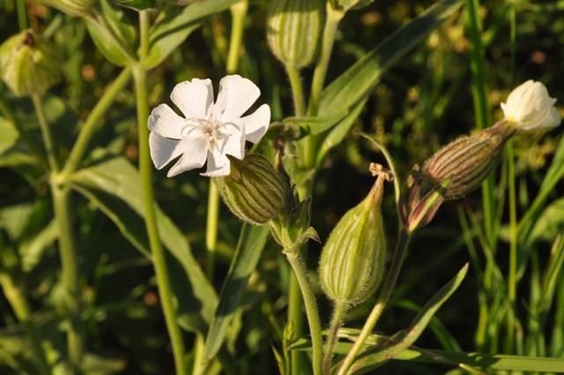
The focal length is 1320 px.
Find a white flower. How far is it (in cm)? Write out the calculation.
Pixel: (206, 125)
Endpoints: (151, 151), (266, 104)
Size in pixels = √((266 − 151)² + (151 − 104)²) = 124 px
Physical size ≈ 2.4 cm
Depth = focal length × physical size ÷ size in pixels = 1320 × 2.4 ÷ 124 = 25.5 cm
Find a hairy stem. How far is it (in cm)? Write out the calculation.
Pixel: (95, 121)
Endpoints: (63, 175), (128, 66)
Size in pixels = √((128 − 63)² + (175 − 66)²) = 127 px
Physical size ≈ 3.0 cm
Depth = focal length × physical size ÷ size in pixels = 1320 × 3.0 ÷ 127 = 31.2 cm
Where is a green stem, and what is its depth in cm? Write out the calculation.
Pixel: (513, 213)
Endpoints: (510, 351), (513, 7)
Size in pixels = √((513 − 510)² + (351 − 7)²) = 344 px
Physical size ≈ 7.7 cm
Depth = focal length × physical size ÷ size in pixels = 1320 × 7.7 ÷ 344 = 29.5 cm
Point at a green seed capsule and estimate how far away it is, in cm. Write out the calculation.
Pixel: (355, 251)
Endpoints: (340, 302), (379, 176)
Size in pixels = √((379 − 340)² + (302 − 176)²) = 132 px
Physical size ≈ 2.6 cm
Depth = focal length × physical size ÷ size in pixels = 1320 × 2.6 ÷ 132 = 26.0 cm
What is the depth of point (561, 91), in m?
0.38
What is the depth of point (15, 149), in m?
0.33
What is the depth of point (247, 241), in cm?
28.5
